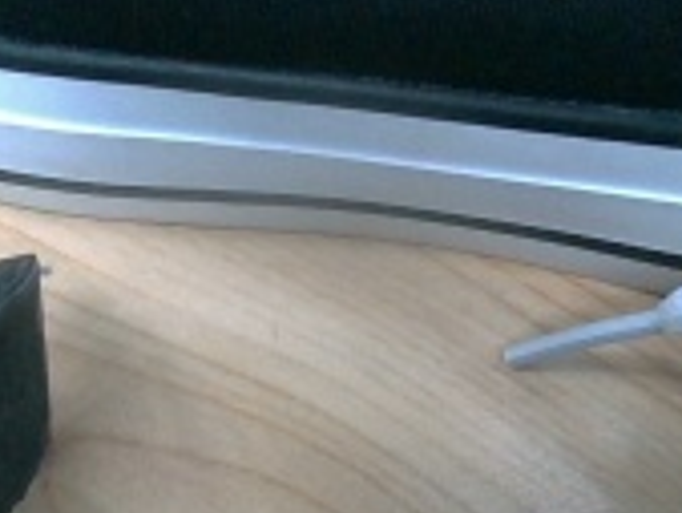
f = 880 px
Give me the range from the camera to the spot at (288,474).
Approx. 9.8 centimetres

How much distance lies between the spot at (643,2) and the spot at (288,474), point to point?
Approx. 6.0 centimetres

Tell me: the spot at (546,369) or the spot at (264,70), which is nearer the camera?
The spot at (264,70)

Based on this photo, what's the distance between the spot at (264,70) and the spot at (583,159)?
Approx. 3.1 centimetres

